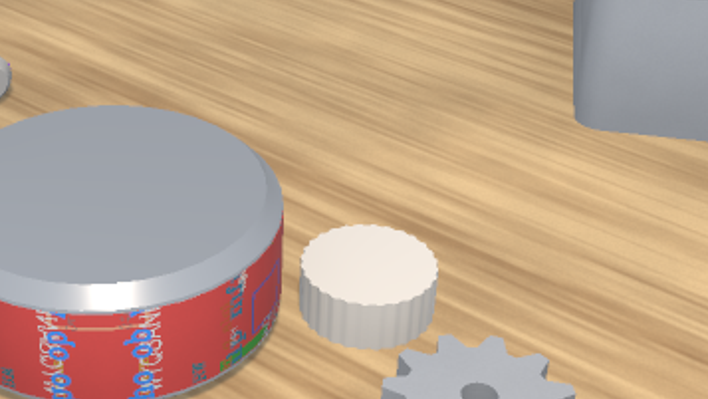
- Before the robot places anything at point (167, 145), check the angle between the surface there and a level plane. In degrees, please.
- 0 degrees
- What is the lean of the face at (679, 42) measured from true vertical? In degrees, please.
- 0 degrees
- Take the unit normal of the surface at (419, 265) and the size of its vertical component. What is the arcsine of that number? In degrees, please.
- 90 degrees
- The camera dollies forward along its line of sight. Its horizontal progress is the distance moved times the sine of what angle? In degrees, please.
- 57 degrees
